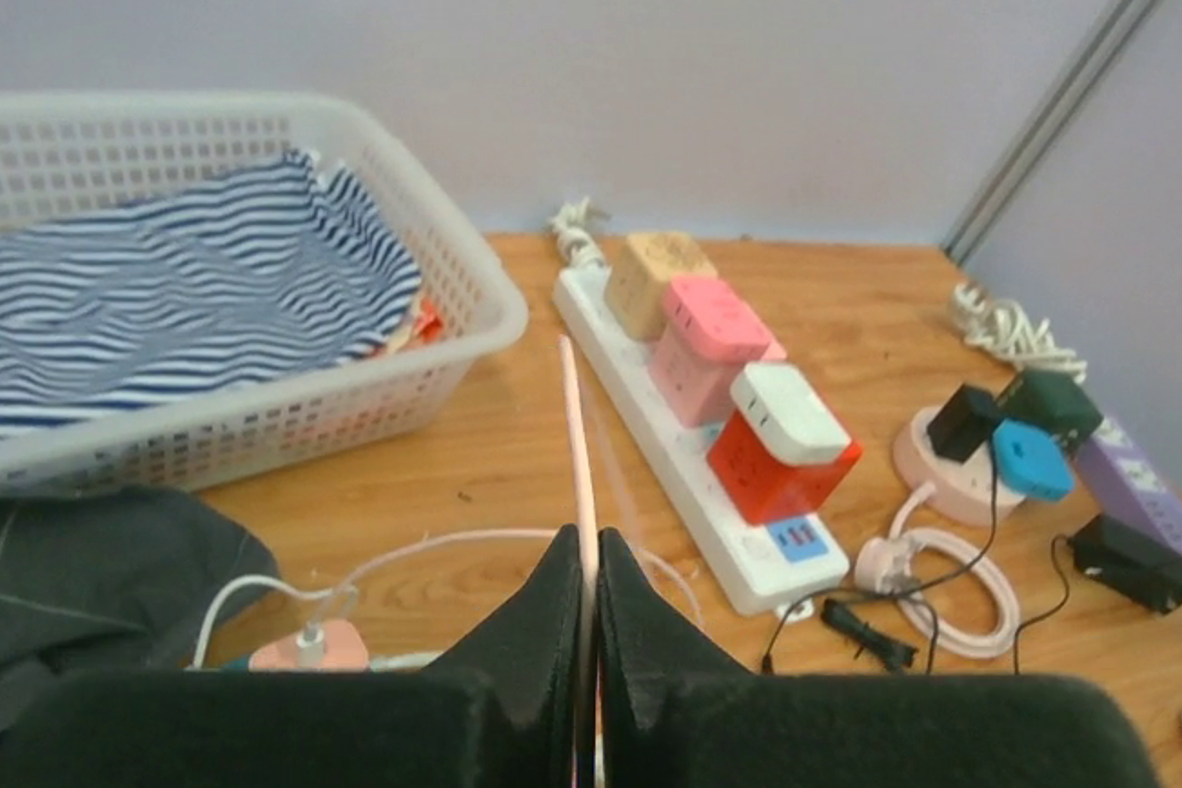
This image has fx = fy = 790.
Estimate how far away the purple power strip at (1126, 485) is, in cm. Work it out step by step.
Actual size ~ 11.6 cm
Opposite edges: (1089, 439), (1181, 554)
Size in pixels = sqrt((1181 - 1089)**2 + (554 - 439)**2) = 147 px
Distance from the camera = focal length * actual size / size in pixels = 790 * 11.6 / 147 = 62.3 cm
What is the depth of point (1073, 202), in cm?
83.1
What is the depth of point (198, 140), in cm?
49.5
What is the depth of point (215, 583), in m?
0.362
